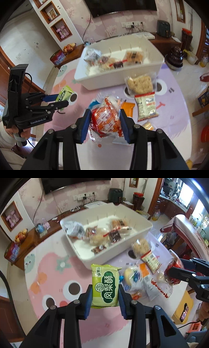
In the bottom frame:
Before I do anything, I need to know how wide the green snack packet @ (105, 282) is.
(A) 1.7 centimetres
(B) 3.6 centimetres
B
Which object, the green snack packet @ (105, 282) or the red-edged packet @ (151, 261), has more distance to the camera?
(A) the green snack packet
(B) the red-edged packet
B
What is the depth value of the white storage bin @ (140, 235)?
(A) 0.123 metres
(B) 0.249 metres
B
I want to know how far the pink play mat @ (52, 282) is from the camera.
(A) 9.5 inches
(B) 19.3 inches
A
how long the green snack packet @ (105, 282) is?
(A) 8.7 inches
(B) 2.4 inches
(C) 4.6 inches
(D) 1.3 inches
B
